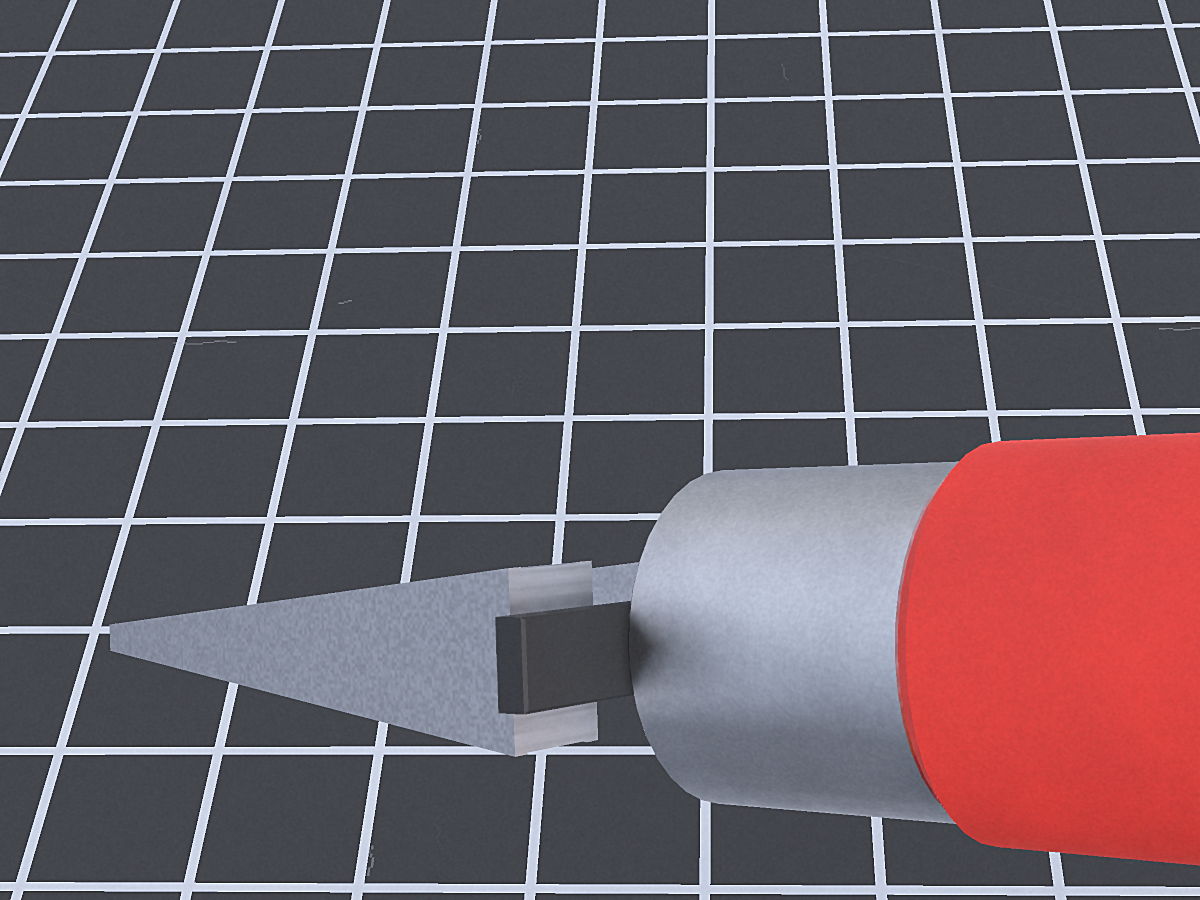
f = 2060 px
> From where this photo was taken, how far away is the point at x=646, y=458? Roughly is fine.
approx. 753 mm
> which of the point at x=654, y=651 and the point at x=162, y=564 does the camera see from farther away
the point at x=162, y=564
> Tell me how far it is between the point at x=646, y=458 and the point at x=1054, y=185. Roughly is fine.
approx. 233 mm
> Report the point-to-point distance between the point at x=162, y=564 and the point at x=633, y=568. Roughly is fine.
approx. 369 mm
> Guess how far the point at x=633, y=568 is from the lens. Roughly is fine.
approx. 396 mm
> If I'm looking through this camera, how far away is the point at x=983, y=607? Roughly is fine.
approx. 285 mm
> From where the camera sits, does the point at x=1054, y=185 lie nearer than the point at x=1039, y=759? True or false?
false
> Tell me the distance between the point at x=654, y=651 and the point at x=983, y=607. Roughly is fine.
approx. 59 mm
